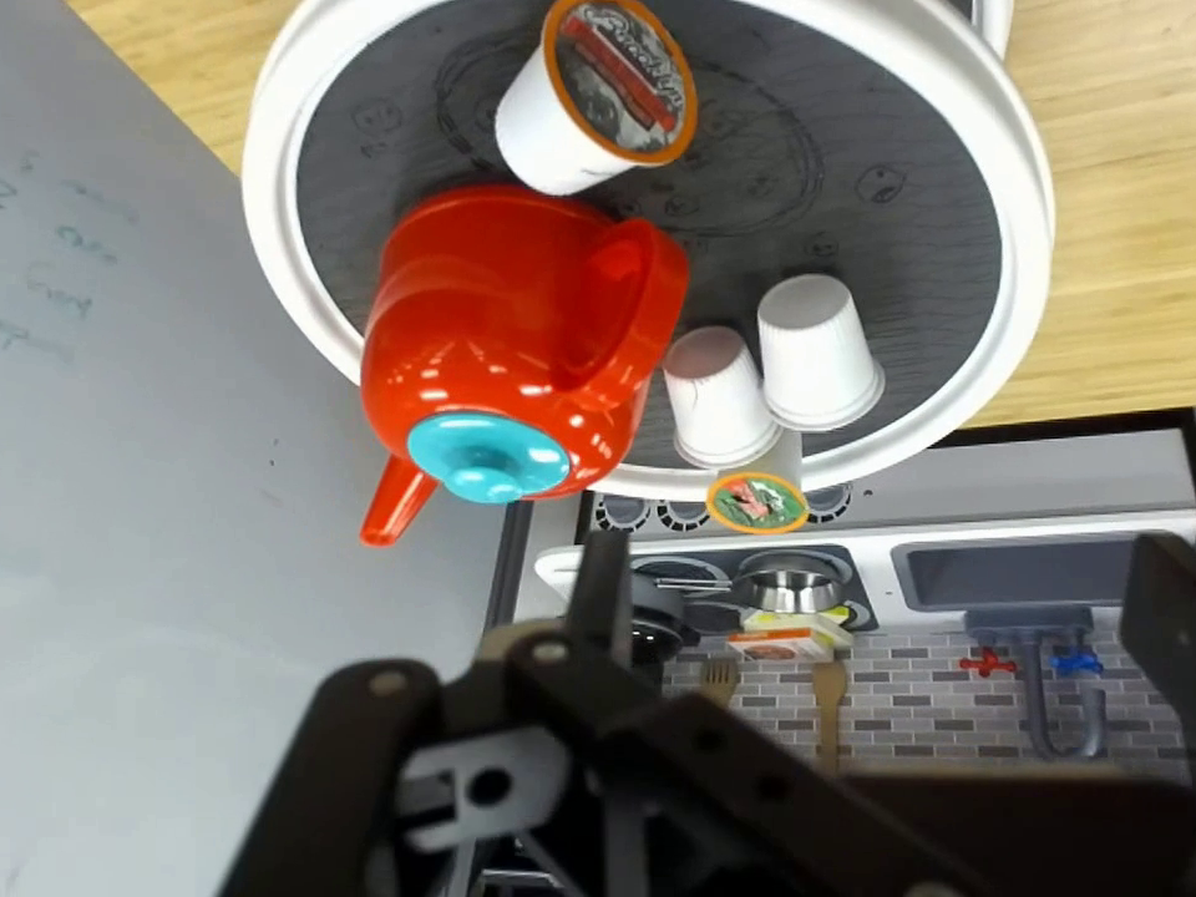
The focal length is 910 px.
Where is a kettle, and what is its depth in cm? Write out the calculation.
Pixel: (502, 336)
Edge pixels: (364, 348), (641, 408)
Span in the image = sqrt((641 - 364)**2 + (408 - 348)**2) = 283 px
True span ~ 9.6 cm
Distance = focal length * true span / span in the image = 910 * 9.6 / 283 = 30.9 cm
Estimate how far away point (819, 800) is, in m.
0.083
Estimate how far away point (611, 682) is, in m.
0.109
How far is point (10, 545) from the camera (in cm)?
84.1
